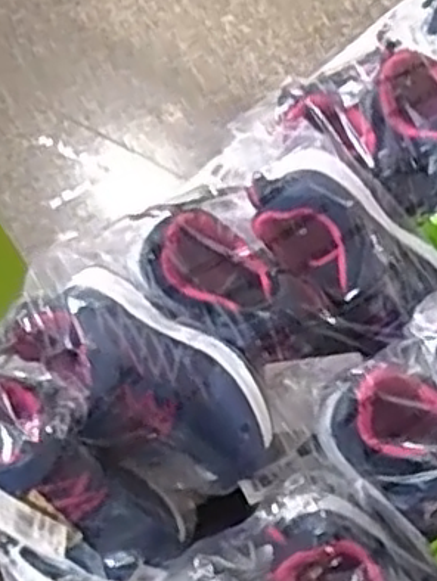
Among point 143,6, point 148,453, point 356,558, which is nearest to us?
point 356,558

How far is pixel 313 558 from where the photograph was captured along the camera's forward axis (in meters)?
0.523

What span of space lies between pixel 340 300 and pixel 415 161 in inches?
4.90

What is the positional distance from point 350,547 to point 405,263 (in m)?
0.209

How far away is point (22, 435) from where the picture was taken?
0.568 meters

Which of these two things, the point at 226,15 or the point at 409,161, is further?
the point at 226,15

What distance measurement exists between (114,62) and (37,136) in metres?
0.219

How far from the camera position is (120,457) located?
0.586m

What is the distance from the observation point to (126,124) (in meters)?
1.652

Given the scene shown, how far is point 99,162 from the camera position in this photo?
1.648 meters

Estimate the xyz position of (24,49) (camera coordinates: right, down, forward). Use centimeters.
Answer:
(-35.5, -44.1, 170.6)

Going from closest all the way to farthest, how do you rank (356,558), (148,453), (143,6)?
(356,558) → (148,453) → (143,6)

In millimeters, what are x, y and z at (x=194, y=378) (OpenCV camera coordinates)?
(-16, 58, 577)

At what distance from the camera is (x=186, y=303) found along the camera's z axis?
1.973 feet

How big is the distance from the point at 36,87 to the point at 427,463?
1.295 m

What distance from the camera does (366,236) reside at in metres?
0.602

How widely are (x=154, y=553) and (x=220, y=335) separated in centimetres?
15.2

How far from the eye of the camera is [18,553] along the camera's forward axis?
0.625 m

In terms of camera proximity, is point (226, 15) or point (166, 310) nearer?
point (166, 310)

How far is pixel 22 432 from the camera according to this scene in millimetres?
569

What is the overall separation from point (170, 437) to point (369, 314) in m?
0.165

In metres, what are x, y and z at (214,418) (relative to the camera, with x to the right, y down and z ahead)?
(-0.002, 0.081, 0.553)
